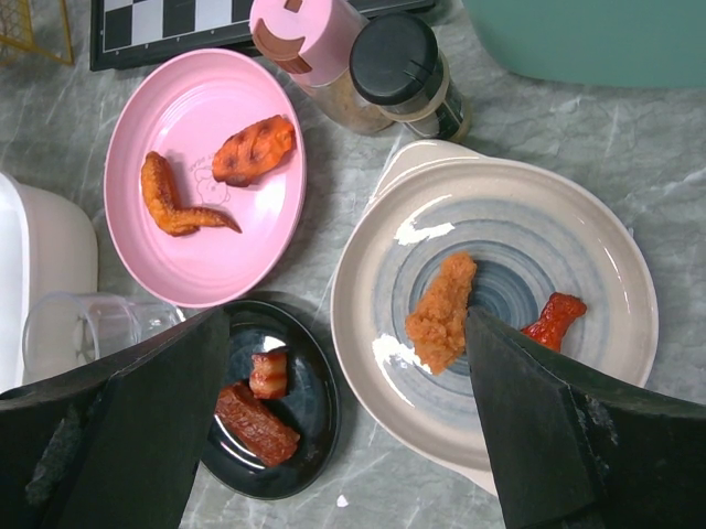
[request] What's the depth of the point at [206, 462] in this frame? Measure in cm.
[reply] 34.4 centimetres
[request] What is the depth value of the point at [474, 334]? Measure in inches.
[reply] 5.3 inches
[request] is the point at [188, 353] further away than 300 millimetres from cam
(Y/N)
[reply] N
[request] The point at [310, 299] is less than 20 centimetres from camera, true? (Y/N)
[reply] N
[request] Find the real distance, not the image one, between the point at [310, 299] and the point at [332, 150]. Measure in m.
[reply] 0.111 metres
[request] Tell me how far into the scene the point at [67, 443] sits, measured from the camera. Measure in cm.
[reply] 6.8 centimetres
